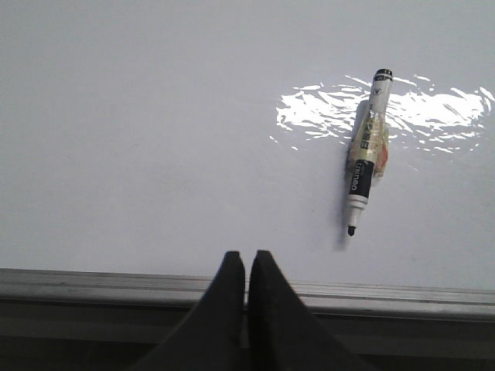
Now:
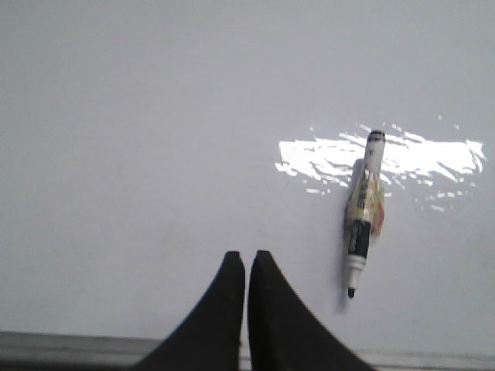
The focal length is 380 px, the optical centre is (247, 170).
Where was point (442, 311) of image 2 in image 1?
[443, 250]
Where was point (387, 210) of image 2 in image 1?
[391, 152]
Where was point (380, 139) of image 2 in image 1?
[387, 78]
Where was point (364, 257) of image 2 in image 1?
[366, 197]
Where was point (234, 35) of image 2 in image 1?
out of view
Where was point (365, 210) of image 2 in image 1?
[368, 150]
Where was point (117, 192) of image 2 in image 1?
[113, 132]
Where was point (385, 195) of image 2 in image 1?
[389, 136]
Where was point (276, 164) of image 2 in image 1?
[276, 109]
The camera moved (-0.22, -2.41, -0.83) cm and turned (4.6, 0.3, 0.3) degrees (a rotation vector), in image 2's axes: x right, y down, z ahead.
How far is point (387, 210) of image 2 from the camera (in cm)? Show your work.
Same point in image 1: (391, 152)
Lens distortion: small
Without the rotation = (391, 152) rotated by (-4.6, -0.3, -0.3) degrees = (389, 182)
Parallax in y = 182 - 210 = -28 px
Pixels from centre = 182 - 170 = 12 px
Depth = (focal length * move down - pixels from centre * move ahead) / parallax = (380 * (-2.41) - 12 * (-0.83)) / (-28) = (-915.8 - (-9.96)) / (-28) = -905.84 / (-28) = 32.4 cm
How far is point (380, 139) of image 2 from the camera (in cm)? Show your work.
Same point in image 1: (387, 78)
Lens distortion: small
Without the rotation = (387, 78) rotated by (-4.6, -0.3, -0.3) degrees = (382, 109)
Parallax in y = 109 - 139 = -30 px
Pixels from centre = 109 - 170 = -61 px
Depth = (focal length * move down - pixels from centre * move ahead) / parallax = (380 * (-2.41) - (-61) * (-0.83)) / (-30) = (-915.8 - 50.63) / (-30) = -966.43 / (-30) = 32.2 cm
